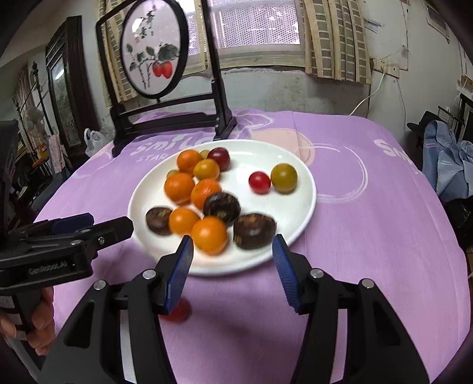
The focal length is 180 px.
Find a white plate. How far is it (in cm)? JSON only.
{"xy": [299, 207], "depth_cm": 21.2}
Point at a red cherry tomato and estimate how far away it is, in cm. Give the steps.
Pixel: (259, 182)
Edges: (259, 171), (259, 194)
Size in pixels = 194 - 171 = 23 px
Actual size: about 3.1 cm
Distance from the camera = focal length * actual size / size in pixels = 180 * 3.1 / 23 = 24.3 cm
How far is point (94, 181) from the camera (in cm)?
35.2
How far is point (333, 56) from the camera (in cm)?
51.4
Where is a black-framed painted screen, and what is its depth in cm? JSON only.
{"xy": [165, 118], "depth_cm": 43.4}
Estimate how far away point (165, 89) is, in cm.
35.8
